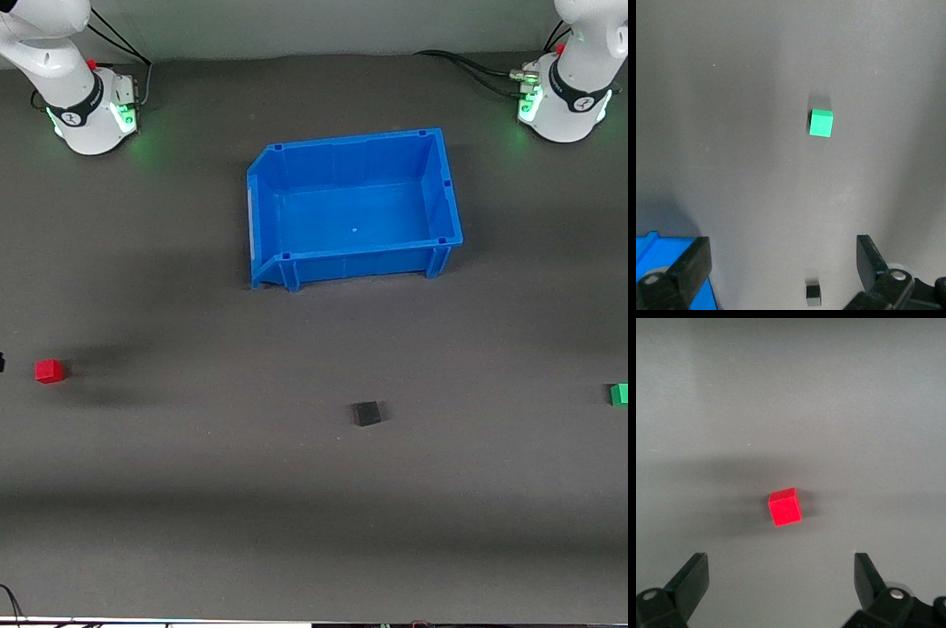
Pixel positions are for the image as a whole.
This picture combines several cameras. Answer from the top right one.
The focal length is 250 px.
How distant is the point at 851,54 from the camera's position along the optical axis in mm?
397

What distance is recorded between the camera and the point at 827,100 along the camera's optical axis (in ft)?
1.422

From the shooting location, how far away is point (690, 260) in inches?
4.92

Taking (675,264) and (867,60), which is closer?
(675,264)

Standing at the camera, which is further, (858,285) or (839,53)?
(858,285)

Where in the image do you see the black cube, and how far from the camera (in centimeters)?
(812, 292), 63.7 centimeters

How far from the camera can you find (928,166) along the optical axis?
468 mm

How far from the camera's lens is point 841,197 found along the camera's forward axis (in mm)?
517

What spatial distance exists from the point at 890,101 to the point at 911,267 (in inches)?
16.37

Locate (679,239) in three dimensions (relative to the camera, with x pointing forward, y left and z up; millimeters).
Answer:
(605, 267, -204)

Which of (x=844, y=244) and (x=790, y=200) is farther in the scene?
(x=844, y=244)

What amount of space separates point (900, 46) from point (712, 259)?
62.0 cm

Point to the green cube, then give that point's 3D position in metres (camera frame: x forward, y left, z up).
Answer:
[821, 123], at (0.421, -0.051, 0.053)

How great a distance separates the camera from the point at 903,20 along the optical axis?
0.369 metres

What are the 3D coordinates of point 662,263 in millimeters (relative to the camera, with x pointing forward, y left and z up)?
(541, 275, -234)

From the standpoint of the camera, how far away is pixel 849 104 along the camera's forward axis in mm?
432

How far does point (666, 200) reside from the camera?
22.08 inches

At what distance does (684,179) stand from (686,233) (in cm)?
15.2

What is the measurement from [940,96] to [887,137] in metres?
0.109
